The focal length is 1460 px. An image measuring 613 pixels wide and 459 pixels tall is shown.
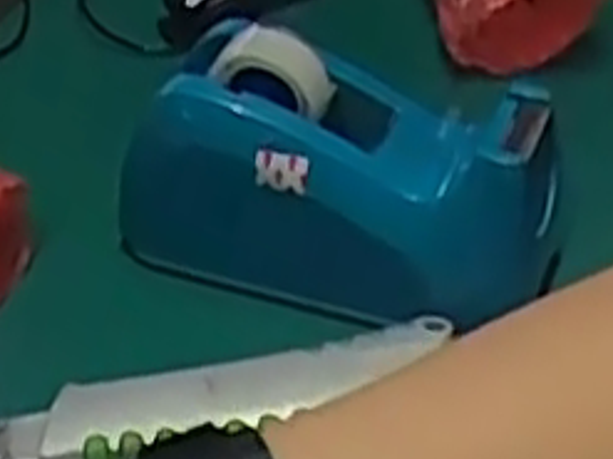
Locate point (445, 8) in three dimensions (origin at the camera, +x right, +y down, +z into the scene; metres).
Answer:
(0.056, -0.089, 0.592)

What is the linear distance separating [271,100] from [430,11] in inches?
6.57

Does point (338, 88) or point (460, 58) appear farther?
point (460, 58)

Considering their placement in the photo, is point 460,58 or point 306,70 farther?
point 460,58

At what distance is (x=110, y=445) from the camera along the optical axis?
41.6cm

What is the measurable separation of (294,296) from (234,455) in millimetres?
161

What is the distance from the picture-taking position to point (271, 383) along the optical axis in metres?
0.432

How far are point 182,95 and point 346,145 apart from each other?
54 mm

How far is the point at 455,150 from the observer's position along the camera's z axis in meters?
0.455

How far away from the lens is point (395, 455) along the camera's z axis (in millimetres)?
333

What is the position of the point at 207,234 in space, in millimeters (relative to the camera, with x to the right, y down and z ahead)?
(-33, 2, 482)

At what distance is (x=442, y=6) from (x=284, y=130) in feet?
0.543

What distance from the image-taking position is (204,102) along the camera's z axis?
1.509ft

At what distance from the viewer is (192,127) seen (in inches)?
18.13

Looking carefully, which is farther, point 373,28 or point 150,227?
point 373,28

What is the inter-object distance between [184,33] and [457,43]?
4.56 inches

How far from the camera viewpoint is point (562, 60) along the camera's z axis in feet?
1.946

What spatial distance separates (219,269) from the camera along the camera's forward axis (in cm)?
48.9

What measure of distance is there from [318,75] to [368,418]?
156mm

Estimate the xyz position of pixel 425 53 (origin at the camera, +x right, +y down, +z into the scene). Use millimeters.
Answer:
(49, -72, 598)

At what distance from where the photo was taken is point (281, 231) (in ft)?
1.541
